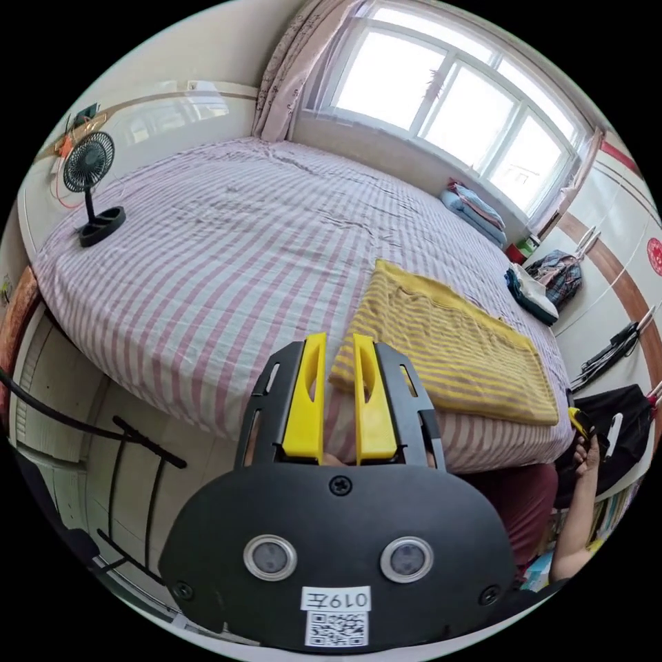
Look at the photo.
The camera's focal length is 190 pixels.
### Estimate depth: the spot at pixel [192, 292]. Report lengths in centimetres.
Roughly 30.3 cm

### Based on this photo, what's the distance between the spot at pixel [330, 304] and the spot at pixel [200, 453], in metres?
Roughly 0.890 m

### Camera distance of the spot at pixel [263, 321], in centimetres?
Roughly 32.1 cm

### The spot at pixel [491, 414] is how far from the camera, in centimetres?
Roughly 31.0 cm

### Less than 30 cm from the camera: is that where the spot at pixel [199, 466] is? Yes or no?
No

